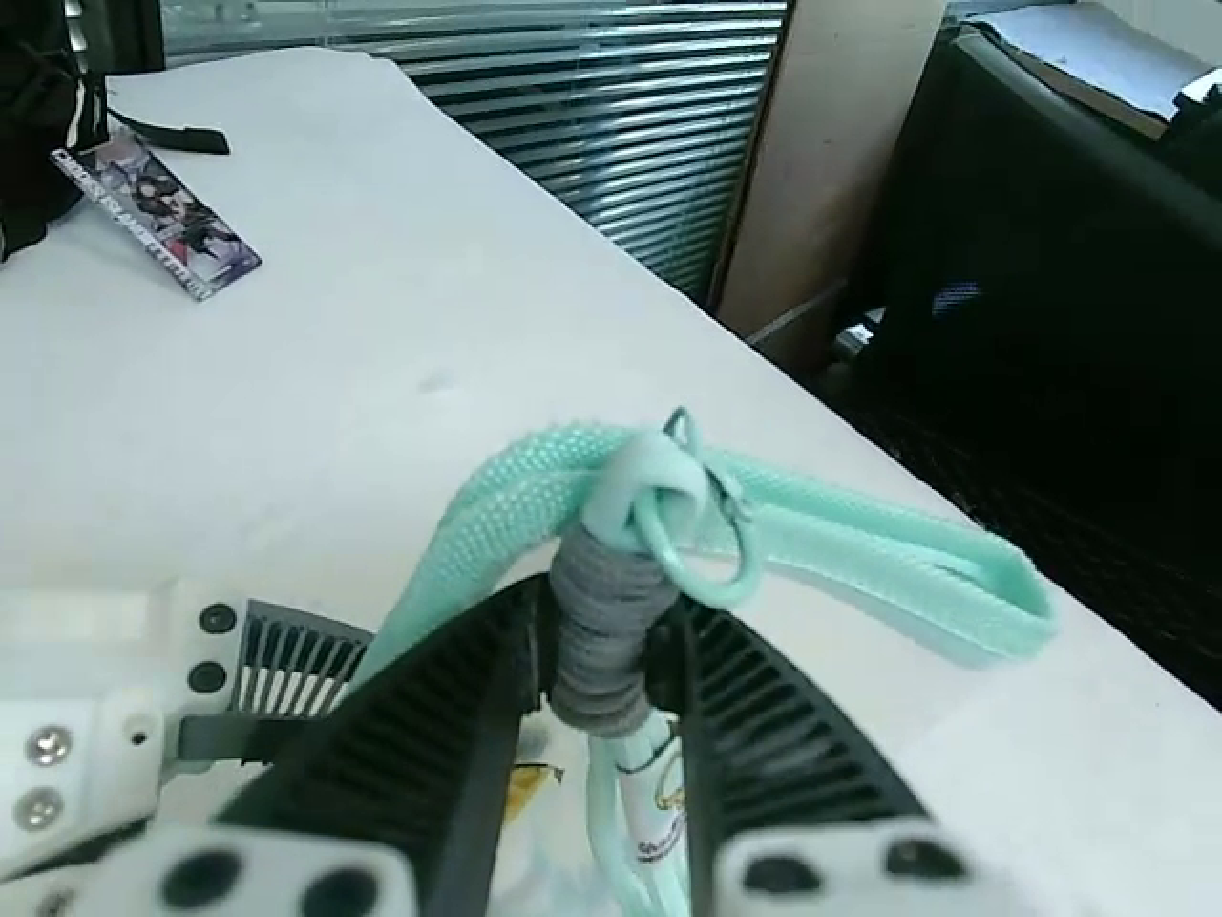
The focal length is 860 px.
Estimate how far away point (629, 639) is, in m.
0.13
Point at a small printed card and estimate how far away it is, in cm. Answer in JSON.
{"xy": [121, 176], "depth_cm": 45.0}
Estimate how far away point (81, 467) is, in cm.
36.1
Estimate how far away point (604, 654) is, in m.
0.13
